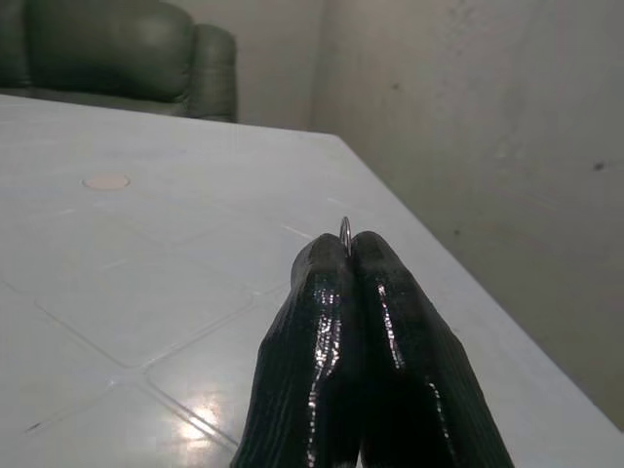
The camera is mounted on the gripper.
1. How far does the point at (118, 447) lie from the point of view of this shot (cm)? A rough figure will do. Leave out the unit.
18
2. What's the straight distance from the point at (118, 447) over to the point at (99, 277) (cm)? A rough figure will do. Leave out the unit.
15
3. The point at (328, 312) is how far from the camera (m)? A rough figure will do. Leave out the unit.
0.06
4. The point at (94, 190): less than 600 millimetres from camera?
Yes.
